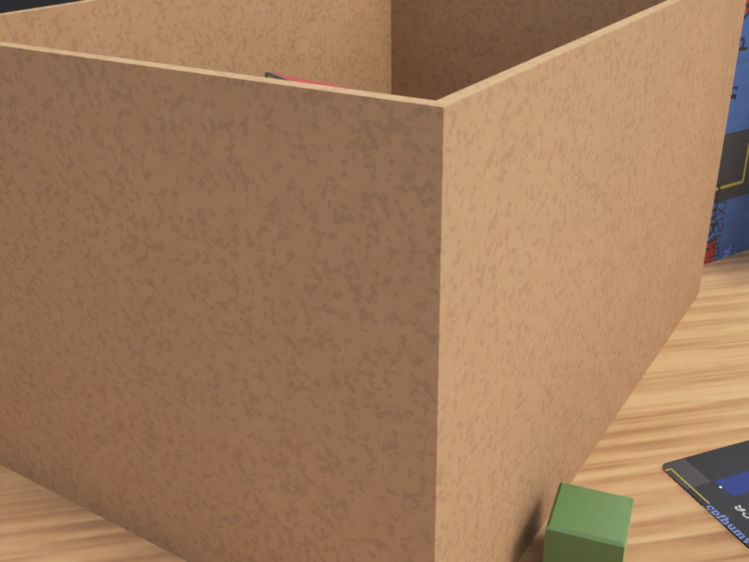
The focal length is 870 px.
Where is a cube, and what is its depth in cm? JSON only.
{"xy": [587, 526], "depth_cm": 27.5}
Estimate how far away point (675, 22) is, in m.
0.31
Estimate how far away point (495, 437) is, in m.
0.25
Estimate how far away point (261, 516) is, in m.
0.27
